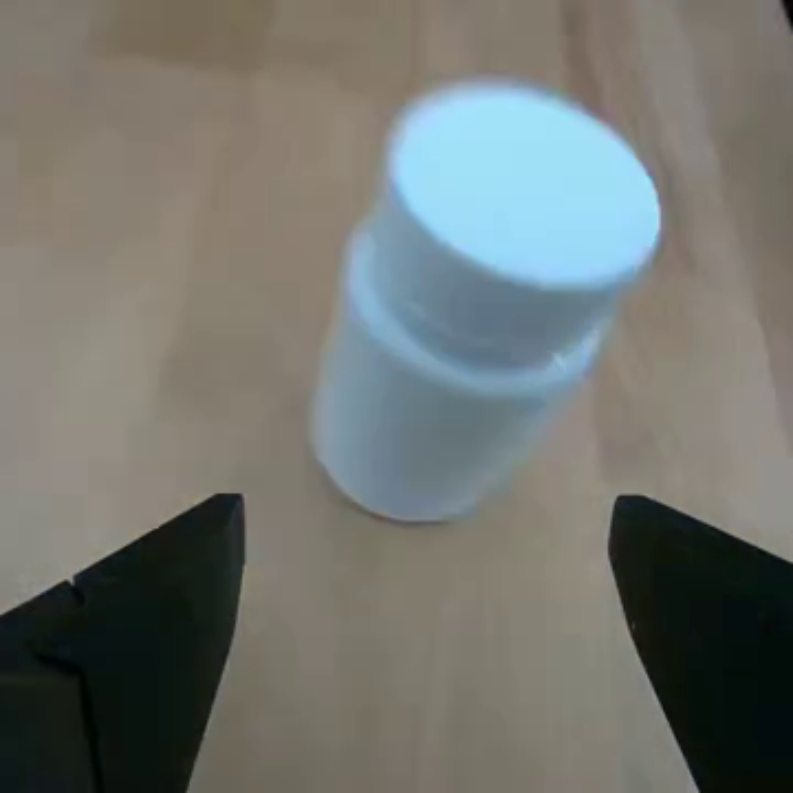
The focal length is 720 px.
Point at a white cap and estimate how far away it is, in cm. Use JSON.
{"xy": [514, 221], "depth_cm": 8.7}
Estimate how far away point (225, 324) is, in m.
0.16
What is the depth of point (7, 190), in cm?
16.7
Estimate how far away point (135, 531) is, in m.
0.13
